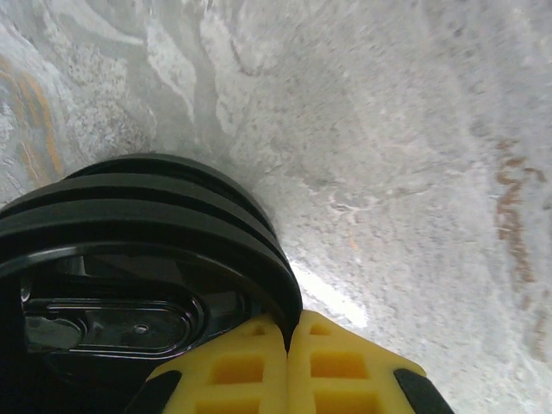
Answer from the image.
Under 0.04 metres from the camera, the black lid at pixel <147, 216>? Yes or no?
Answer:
No
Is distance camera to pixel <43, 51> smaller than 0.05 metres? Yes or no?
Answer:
No
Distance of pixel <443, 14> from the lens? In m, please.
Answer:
0.111 metres
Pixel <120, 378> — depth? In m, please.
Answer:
0.100 metres
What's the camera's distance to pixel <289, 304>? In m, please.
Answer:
0.082 metres
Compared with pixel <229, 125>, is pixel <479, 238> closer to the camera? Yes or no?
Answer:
No
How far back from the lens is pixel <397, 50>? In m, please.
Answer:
0.115 metres
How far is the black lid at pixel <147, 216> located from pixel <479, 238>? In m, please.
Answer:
0.137 metres
